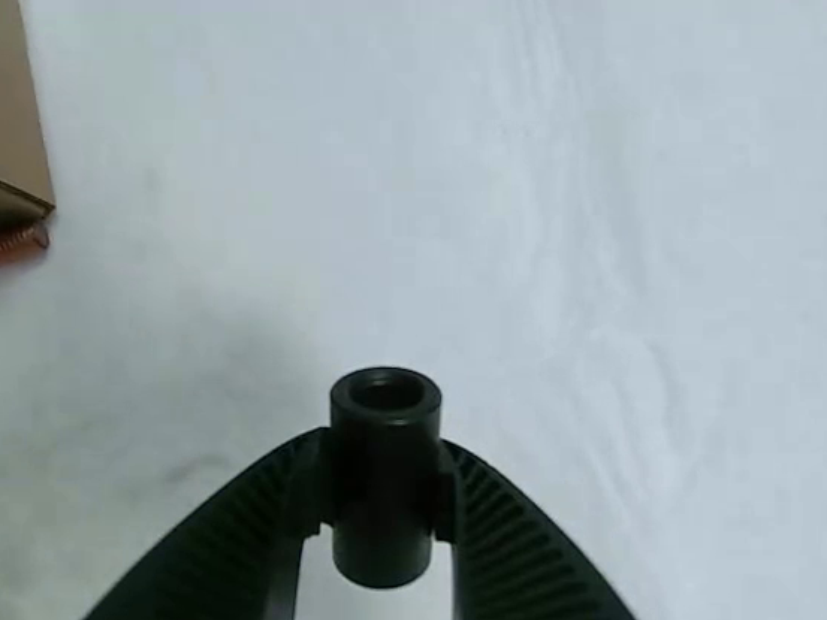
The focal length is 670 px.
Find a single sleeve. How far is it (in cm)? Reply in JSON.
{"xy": [386, 432], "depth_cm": 11.9}
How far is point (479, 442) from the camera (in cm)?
18.1
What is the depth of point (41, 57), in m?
0.20
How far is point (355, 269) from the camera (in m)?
0.19
